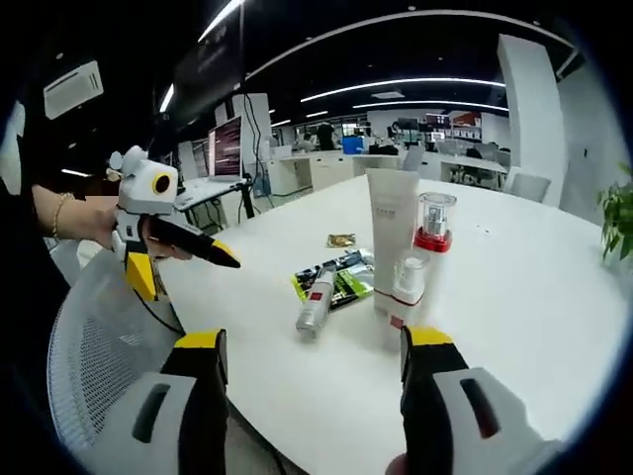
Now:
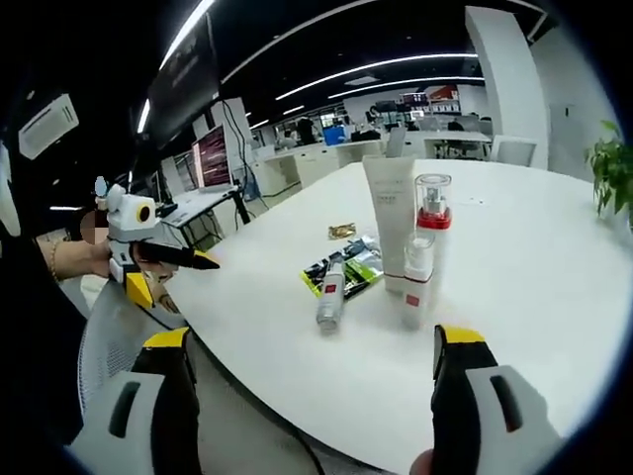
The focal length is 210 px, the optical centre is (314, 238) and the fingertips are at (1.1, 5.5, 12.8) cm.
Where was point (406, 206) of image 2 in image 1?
[405, 222]
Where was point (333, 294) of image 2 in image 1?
[317, 302]
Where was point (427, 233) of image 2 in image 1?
[422, 253]
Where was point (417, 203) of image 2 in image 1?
[417, 221]
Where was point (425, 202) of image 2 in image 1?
[426, 221]
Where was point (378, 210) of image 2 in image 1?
[376, 222]
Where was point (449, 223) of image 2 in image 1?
[448, 246]
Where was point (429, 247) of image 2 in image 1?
[421, 269]
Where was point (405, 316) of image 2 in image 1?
[388, 337]
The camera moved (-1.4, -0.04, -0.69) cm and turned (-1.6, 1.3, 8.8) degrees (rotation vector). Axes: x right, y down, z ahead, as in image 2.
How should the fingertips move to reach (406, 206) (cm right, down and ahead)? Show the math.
In image 1: (405, 222)
Lens distortion: too large to triangulate
Estimated depth ~ 21.8 cm
Right of the camera ~ 10.4 cm
Down from the camera ~ -3.6 cm
Offset = (right, down, depth) - fingertips = (10.4, -3.6, 21.8) - (1.1, 5.5, 12.8) = (9.3, -9.1, 9.0) cm
Between the fingers? no
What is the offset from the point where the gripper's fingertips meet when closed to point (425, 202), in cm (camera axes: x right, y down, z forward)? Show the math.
In image 1: (426, 221)
Lens distortion: too large to triangulate
Estimated depth ~ 19.3 cm
Right of the camera ~ 11.6 cm
Down from the camera ~ -3.7 cm
Offset = (right, down, depth) - fingertips = (11.6, -3.7, 19.3) - (1.1, 5.5, 12.8) = (10.5, -9.2, 6.5) cm
Between the fingers? no
